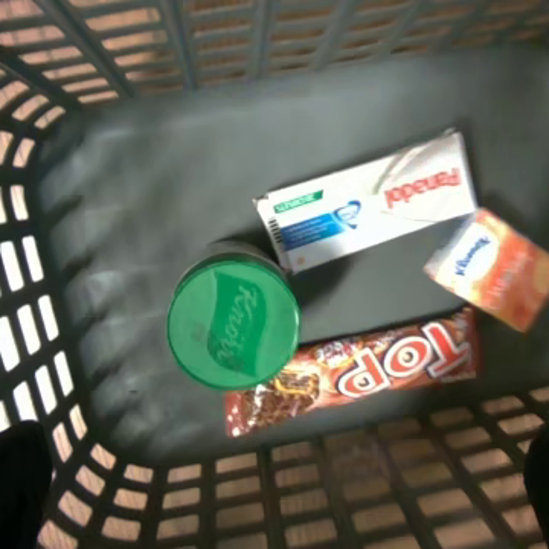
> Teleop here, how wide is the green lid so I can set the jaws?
5.4 cm
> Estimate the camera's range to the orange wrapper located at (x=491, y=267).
30.8 cm
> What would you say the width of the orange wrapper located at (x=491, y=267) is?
5.2 cm
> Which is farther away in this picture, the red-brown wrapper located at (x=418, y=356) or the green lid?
the red-brown wrapper
